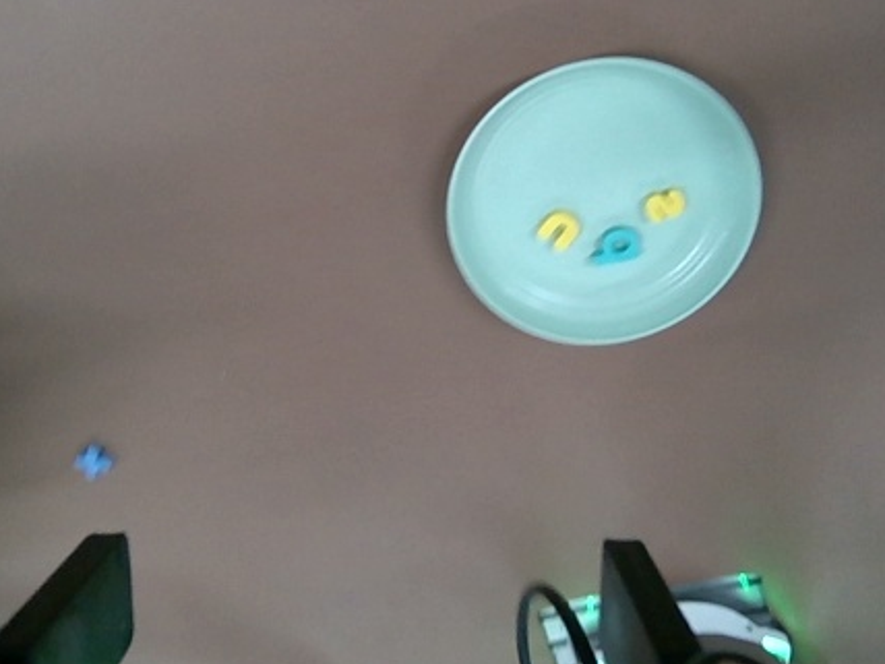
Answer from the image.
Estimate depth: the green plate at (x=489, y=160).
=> 52.2 centimeters
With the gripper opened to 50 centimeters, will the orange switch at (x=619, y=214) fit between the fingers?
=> Not visible
